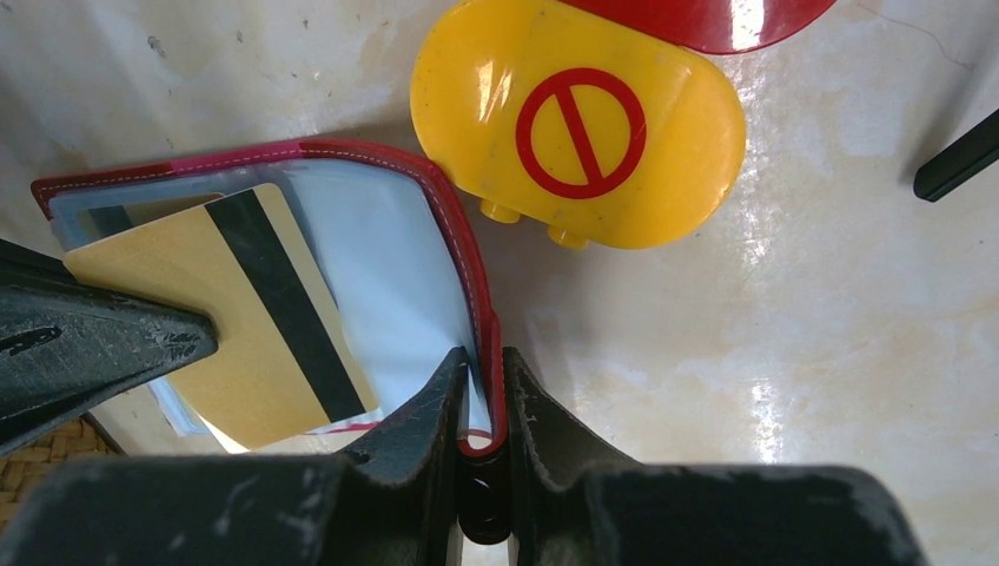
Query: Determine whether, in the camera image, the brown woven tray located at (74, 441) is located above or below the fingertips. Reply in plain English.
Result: The brown woven tray located at (74, 441) appears below the fingertips in the camera image.
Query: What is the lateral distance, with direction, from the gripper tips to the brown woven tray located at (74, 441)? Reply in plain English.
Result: 0.174 m to the left to line up with the brown woven tray.
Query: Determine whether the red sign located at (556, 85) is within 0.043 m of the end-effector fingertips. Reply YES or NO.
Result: NO
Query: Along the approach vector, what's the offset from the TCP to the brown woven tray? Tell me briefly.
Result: Approx. 0.006 m.
